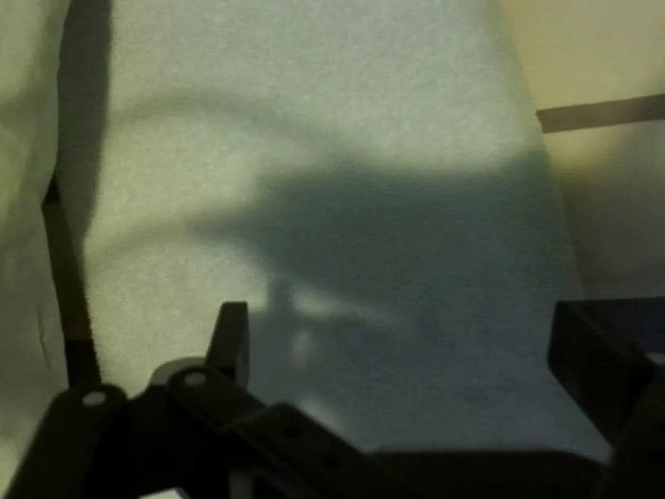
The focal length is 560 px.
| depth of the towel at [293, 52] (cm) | 23 |
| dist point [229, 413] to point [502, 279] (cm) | 15 |
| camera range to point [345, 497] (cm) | 8 |
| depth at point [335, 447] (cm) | 9 |
